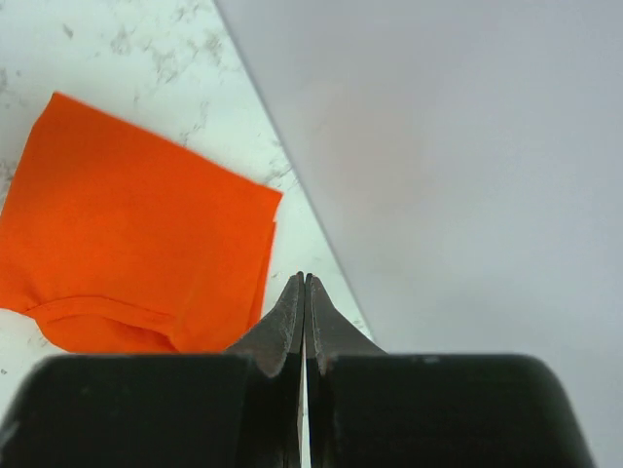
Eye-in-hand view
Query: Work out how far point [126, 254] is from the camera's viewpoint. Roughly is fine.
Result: 30 centimeters from the camera.
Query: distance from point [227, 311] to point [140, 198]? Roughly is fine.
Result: I get 13 centimeters.
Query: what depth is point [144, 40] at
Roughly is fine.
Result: I'd say 38 centimeters.
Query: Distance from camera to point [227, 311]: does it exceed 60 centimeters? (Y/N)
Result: N
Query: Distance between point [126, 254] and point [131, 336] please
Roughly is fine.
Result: Close to 6 centimeters.
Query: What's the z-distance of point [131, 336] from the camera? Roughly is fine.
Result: Somewhere near 29 centimeters.
